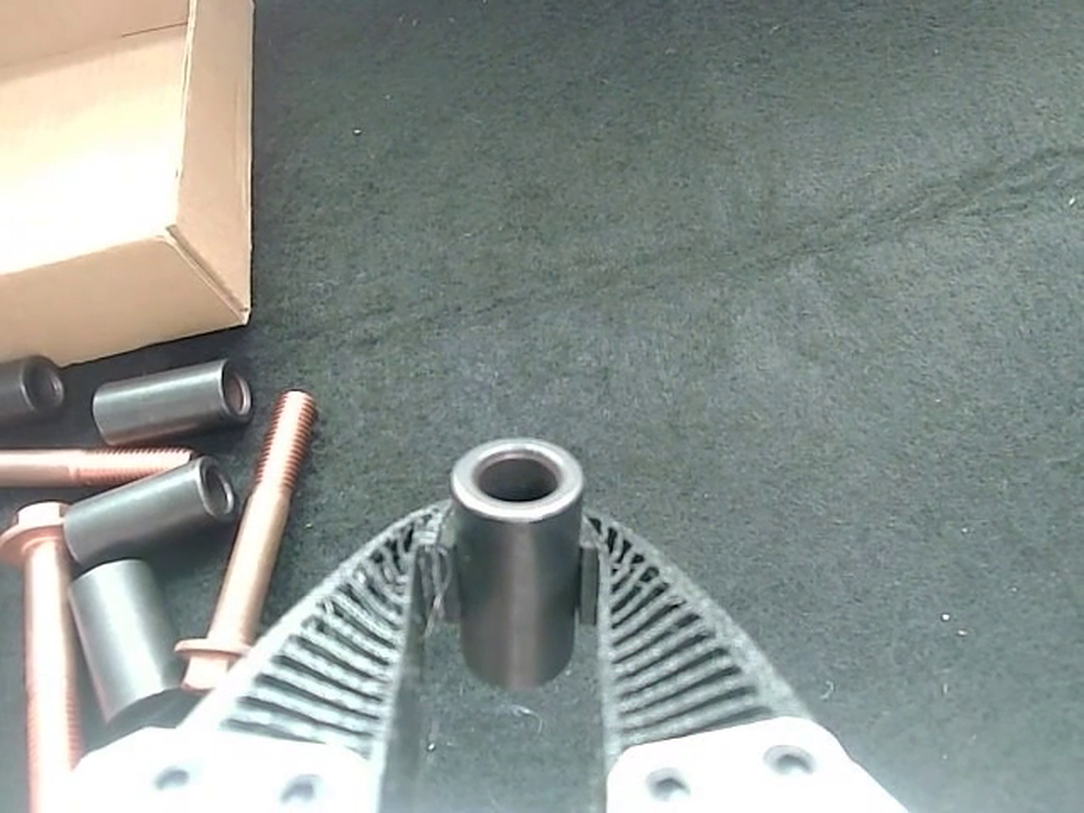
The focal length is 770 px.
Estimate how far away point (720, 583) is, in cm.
17.7
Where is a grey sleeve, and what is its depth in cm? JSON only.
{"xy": [517, 561], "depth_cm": 11.0}
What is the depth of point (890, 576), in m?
0.171
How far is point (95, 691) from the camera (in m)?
0.179
